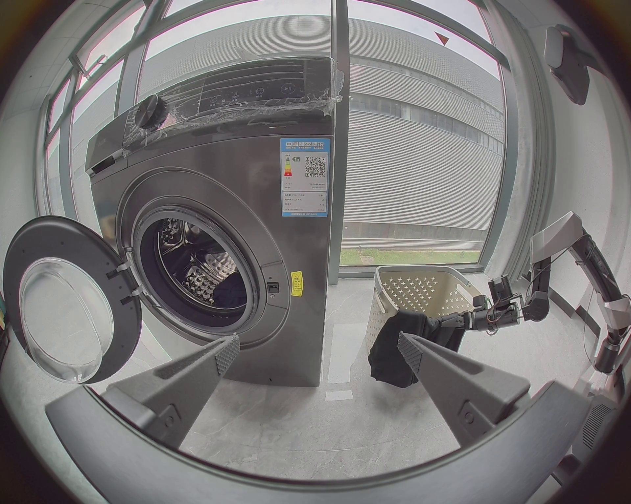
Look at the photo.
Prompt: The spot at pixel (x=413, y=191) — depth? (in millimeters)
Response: Looks like 985 millimeters.

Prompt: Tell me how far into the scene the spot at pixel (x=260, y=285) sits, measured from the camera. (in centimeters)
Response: It's about 31.3 centimeters away.

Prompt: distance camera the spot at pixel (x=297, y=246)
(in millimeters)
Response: 267 millimeters or so.

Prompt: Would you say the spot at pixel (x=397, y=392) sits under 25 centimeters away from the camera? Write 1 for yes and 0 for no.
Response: 0

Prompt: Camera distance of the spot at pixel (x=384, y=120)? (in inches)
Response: Maybe 31.3 inches.

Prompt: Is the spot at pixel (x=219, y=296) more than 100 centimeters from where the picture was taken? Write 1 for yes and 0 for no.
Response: 0

